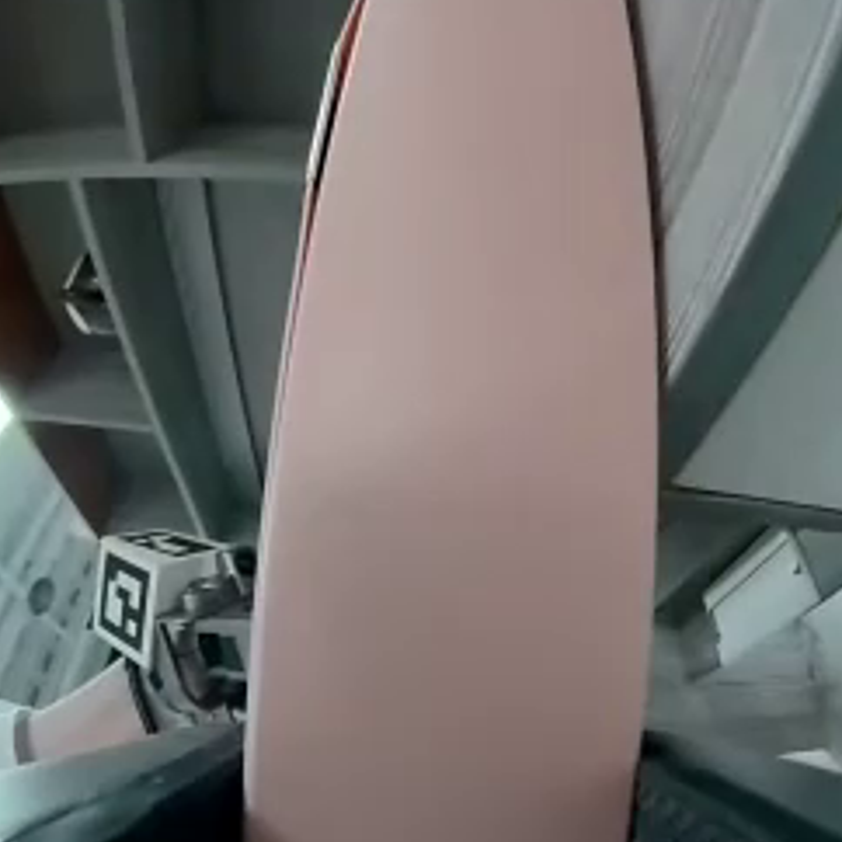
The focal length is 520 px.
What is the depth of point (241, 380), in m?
0.700
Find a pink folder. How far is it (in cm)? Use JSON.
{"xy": [457, 516], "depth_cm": 7.2}
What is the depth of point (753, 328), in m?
0.072
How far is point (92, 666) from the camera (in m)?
3.266
